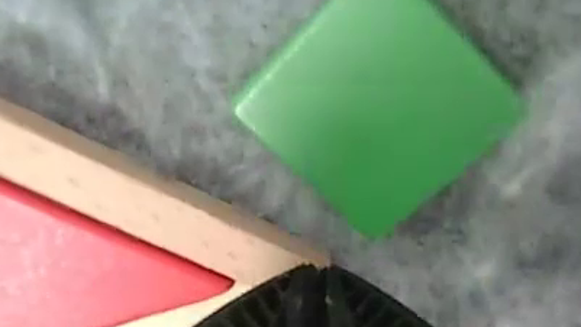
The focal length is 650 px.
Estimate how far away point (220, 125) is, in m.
0.12
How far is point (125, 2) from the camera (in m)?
0.11
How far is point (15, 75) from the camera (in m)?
0.11
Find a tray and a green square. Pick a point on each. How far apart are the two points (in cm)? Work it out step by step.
Tray: pixel (71, 171), depth ≈ 11.3 cm
Green square: pixel (381, 113), depth ≈ 10.6 cm
Offset across the image ≈ 5.4 cm
Depth offset = 11.3 - 10.6 = 0.7 cm
Straight-line distance = √(offset across the image² + depth offset²) = √(5.4² + 0.7²) = 5.4 cm
